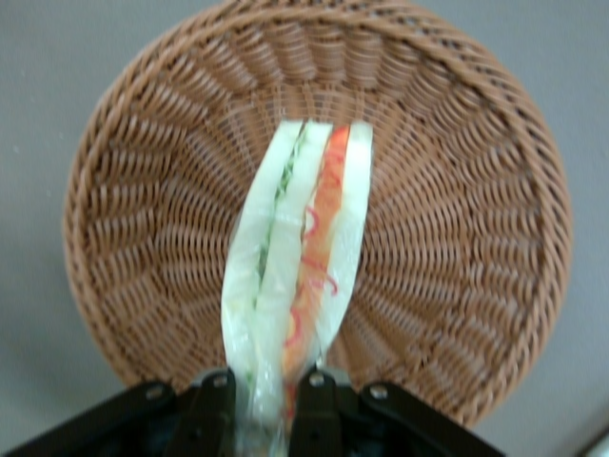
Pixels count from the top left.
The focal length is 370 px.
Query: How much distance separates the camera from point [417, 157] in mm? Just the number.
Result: 236
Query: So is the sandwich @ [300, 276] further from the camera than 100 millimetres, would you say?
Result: yep
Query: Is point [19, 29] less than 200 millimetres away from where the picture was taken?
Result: nope
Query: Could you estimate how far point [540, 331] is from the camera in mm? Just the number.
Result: 213
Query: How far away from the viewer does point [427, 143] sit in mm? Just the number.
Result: 235
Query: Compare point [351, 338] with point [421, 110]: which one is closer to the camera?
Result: point [421, 110]
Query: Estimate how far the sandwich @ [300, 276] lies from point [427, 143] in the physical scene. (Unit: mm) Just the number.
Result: 143
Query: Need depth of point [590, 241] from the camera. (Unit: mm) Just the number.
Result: 258
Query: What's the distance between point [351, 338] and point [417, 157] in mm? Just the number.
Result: 137
